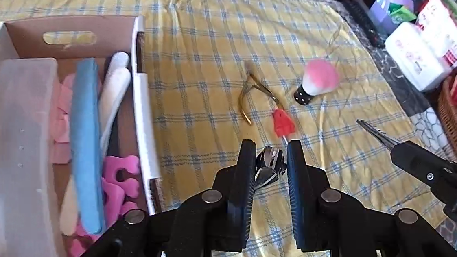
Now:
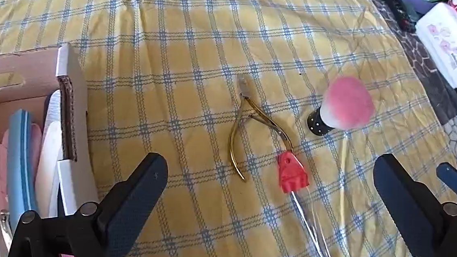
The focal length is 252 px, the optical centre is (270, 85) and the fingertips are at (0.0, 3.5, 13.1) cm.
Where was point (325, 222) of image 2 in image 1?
[309, 162]
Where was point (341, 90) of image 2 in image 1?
[315, 64]
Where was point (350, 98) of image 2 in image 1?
[322, 70]
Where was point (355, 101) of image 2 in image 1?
[325, 72]
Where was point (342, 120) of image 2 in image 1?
[317, 83]
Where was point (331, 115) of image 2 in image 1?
[309, 80]
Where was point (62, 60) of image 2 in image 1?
[139, 24]
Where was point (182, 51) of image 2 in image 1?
[206, 42]
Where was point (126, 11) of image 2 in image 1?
[166, 13]
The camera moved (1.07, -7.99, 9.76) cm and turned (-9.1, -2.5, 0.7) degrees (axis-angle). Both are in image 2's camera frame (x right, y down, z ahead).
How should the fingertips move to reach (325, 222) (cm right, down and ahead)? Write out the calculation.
In image 1: (309, 162)
Lens distortion: too large to triangulate
Depth ~ 20.1 cm
Right of the camera ~ 5.0 cm
Down from the camera ~ 12.5 cm
From the fingertips = (right, down, depth) - fingertips = (5.0, 12.5, 20.1) - (0.0, 3.5, 13.1) = (5.0, 9.0, 7.0) cm
Would closing now pinch that exact spot? no
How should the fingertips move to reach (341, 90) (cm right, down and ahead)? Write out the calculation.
In image 1: (315, 64)
Lens distortion: small
With the camera's turn undone = (315, 64) rotated by (9.1, 2.5, -0.7) degrees = (327, 22)
Disparity in y = 22 - 90 = -68 px
Pixels from centre = 22 - 85 = -63 px
Depth = (focal length * move down - pixels from centre * move ahead) / disparity = (252 * (-7.99) - (-63) * 9.76) / (-68) = (-2013.48 - (-614.88)) / (-68) = -1398.6 / (-68) = 20.6 cm
Right of the camera ~ 6.0 cm
Down from the camera ~ 0.5 cm
From the fingertips = (right, down, depth) - fingertips = (6.0, 0.5, 20.6) - (0.0, 3.5, 13.1) = (6.0, -3.0, 7.5) cm
Would closing now pinch that exact spot? no
